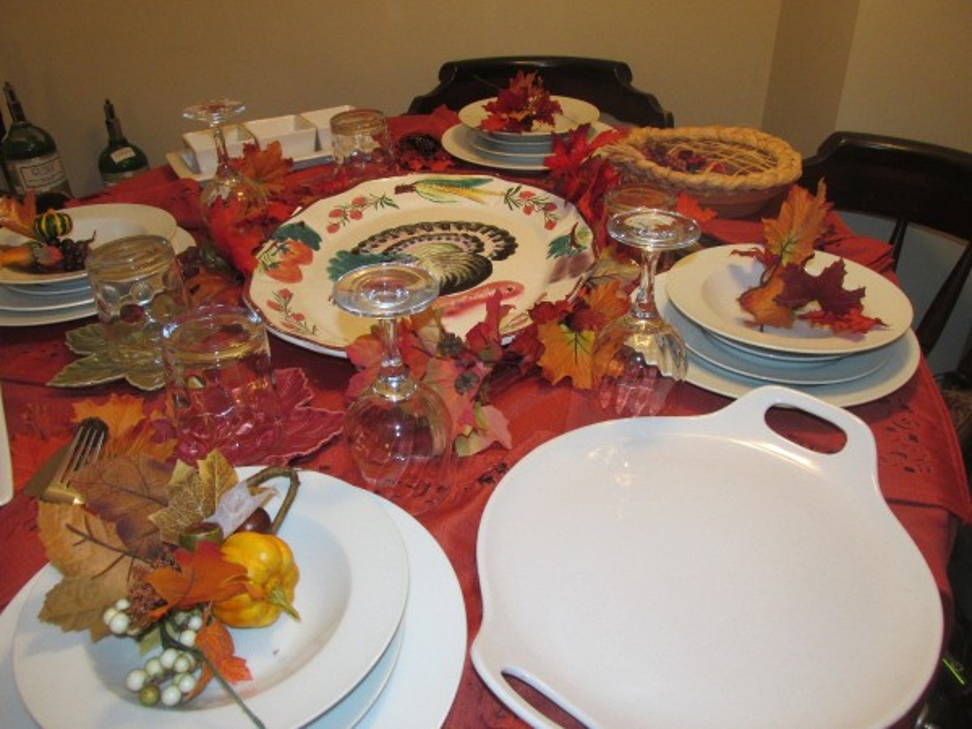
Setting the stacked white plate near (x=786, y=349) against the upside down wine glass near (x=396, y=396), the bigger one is the stacked white plate.
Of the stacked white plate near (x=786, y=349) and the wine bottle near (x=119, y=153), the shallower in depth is the stacked white plate.
